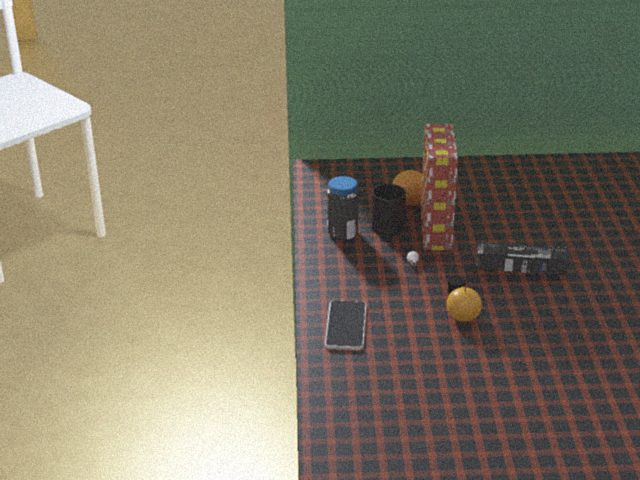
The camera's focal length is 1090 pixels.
1. Looking at this photo, what's the depth of the mug located at (388, 210)? A rough figure will do. Don't use digits.
two hundred twenty-nine centimetres
2. please estimate depth for the box located at (522, 258)
A rough figure will do. Don't use digits.
two hundred nineteen centimetres
3. what depth is the jar located at (342, 208) at
A rough figure will do. Don't use digits.
two hundred twenty-seven centimetres
4. Distance of the spot at pixel (426, 172) relative to the jar located at (342, 208)? A rough figure will do. Don't use digits.
nineteen centimetres
5. Judging from the image, how far is the phone located at (346, 325) from the spot at pixel (71, 48)? A rough figure will do. Don't use digits.
three hundred thirty-five centimetres
